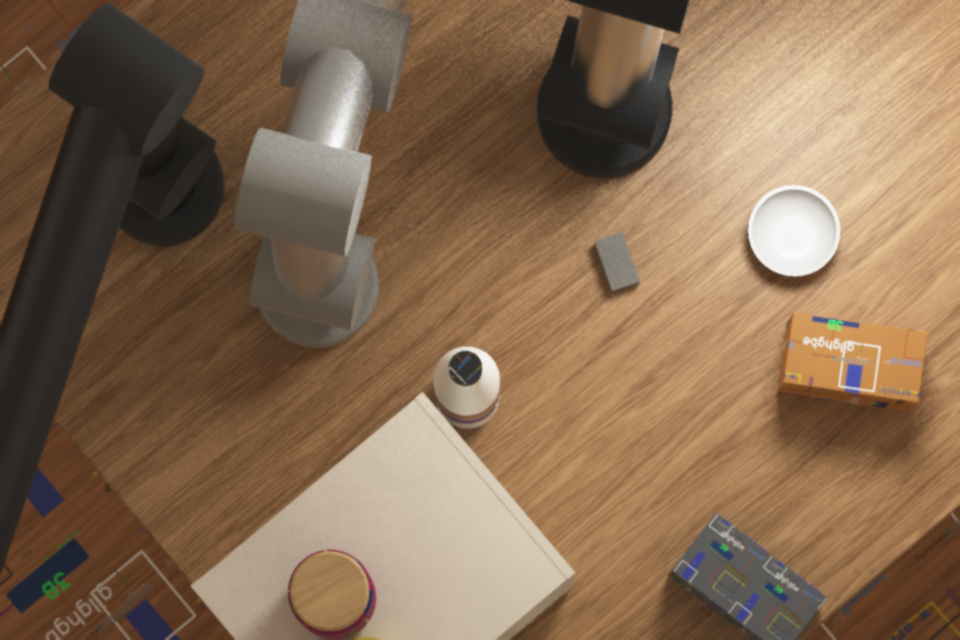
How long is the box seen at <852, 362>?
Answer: approx. 13 cm
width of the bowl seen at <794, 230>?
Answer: approx. 8 cm
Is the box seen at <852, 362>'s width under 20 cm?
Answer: yep
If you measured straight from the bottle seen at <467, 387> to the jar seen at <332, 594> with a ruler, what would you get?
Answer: approx. 27 cm
